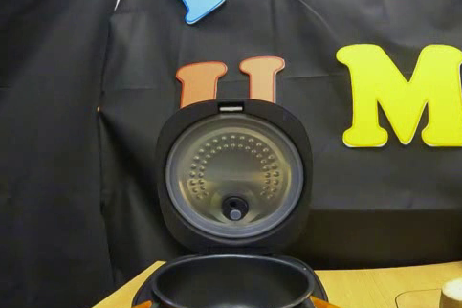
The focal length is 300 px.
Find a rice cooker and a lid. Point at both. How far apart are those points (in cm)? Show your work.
Rice cooker: at (231, 291), depth: about 40.4 cm
Lid: at (234, 143), depth: about 41.2 cm
Gap in the image plane: about 23.8 cm
Depth gap = 41.2 - 40.4 = 0.8 cm
Distance = sqrt(gap in the image plane^2 + depth gap^2) = sqrt(23.8^2 + 0.8^2) = 23.8 cm
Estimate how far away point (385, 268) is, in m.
0.687
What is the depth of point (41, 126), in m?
0.725
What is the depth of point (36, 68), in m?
0.688
